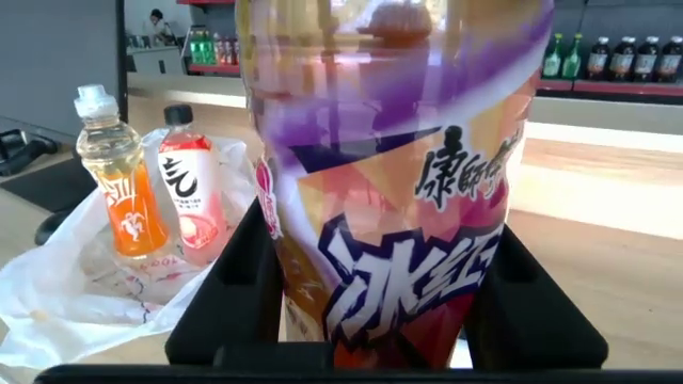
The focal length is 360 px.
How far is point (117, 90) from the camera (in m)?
0.508
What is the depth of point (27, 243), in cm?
53.5
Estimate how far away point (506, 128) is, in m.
0.065
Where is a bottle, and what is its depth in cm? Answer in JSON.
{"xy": [108, 144], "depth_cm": 39.8}
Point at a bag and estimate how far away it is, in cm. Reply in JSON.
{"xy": [81, 305], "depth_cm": 37.7}
